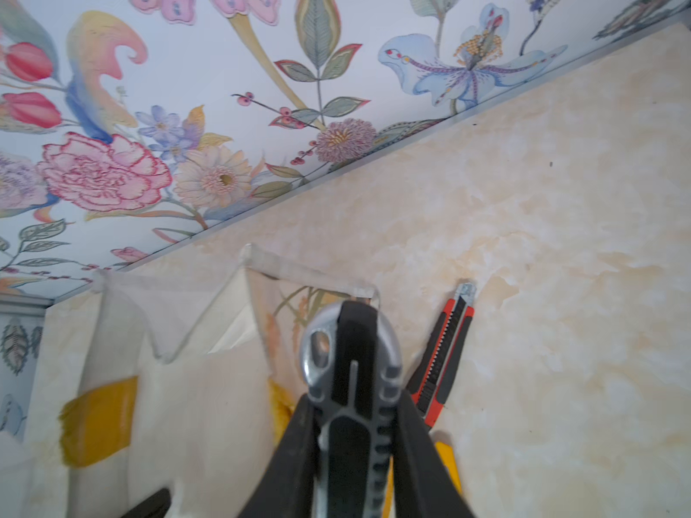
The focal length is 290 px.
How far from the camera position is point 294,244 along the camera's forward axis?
429 mm

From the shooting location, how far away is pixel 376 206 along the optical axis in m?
0.40

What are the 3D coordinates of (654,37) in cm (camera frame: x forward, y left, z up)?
(31.9, -36.1, 24.0)

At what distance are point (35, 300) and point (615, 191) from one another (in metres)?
0.98

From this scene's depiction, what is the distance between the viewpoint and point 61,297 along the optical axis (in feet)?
2.06

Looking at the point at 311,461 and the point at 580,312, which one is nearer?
the point at 311,461

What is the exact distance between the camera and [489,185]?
346mm

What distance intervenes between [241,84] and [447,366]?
35.1 centimetres

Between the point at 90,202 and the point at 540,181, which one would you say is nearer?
the point at 540,181

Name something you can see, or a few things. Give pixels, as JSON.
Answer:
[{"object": "art knife", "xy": [352, 355]}]

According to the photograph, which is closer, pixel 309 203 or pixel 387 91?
pixel 387 91

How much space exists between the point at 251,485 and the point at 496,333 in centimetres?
28.2

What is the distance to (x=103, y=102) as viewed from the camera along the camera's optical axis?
0.29 m

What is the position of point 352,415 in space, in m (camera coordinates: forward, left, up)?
(0.078, -0.002, -0.039)

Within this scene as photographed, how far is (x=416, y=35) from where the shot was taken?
29.8cm

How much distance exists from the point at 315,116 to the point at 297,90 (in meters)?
0.04

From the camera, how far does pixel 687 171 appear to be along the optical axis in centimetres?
27.8

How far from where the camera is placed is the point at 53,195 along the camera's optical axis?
1.260 feet
